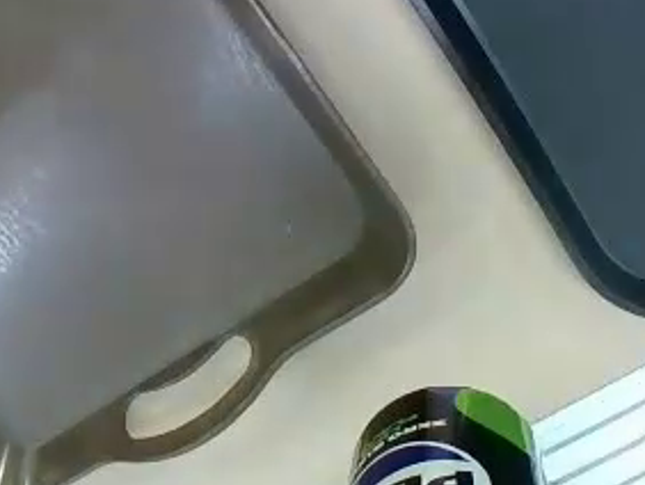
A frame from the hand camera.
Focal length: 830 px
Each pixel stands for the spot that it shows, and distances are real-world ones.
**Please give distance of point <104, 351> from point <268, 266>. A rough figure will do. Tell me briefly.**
Looks like 10 centimeters.

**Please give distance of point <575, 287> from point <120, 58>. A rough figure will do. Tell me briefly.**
Looks like 23 centimeters.

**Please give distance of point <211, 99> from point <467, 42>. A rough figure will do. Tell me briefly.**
Looks like 11 centimeters.

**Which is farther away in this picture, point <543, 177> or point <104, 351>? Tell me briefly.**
Point <104, 351> is the more distant one.

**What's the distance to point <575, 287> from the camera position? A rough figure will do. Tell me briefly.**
I'd say 37 centimeters.

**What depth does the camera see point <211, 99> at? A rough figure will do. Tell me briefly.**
Its depth is about 36 centimeters.

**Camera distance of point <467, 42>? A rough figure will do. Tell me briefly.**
Estimated at 33 centimeters.

